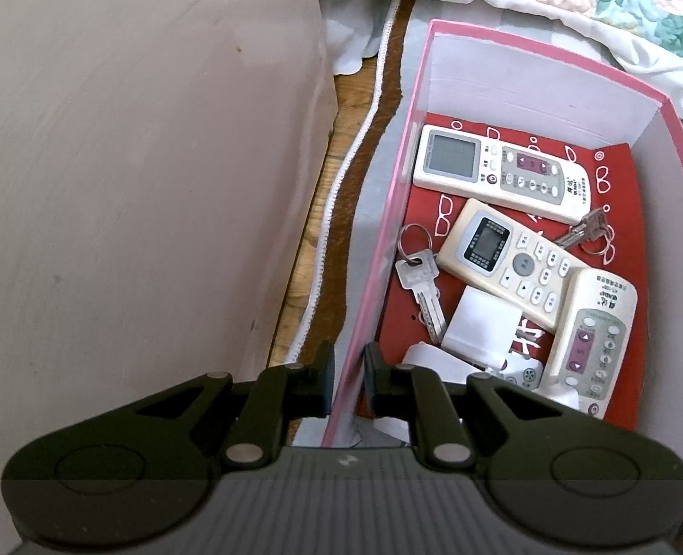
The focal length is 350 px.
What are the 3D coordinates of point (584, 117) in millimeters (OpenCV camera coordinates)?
(208, -136, 230)

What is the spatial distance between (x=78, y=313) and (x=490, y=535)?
4.90 inches

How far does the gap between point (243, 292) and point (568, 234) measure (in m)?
0.235

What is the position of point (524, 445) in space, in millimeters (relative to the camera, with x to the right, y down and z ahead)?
(36, 33, 58)

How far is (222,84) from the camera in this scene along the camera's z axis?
14.2cm

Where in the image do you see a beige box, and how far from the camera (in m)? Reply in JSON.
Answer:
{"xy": [128, 213], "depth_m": 0.110}

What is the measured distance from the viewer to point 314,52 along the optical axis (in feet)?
0.801

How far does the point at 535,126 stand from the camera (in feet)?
0.858

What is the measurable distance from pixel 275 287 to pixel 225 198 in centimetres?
9.7

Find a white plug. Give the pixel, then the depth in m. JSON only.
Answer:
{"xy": [479, 326], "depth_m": 0.205}

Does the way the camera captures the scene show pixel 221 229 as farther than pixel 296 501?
Yes

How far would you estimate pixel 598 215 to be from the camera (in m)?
0.218

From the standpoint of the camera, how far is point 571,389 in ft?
0.569

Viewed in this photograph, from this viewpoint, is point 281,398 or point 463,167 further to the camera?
point 463,167

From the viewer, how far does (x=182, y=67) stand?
113 millimetres

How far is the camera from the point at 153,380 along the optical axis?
138 mm

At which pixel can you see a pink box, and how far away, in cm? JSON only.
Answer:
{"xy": [554, 57], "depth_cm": 19.9}

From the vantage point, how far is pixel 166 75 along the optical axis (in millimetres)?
106

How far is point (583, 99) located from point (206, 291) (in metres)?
0.314

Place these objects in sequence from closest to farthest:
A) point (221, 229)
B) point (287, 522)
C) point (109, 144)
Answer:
1. point (287, 522)
2. point (109, 144)
3. point (221, 229)
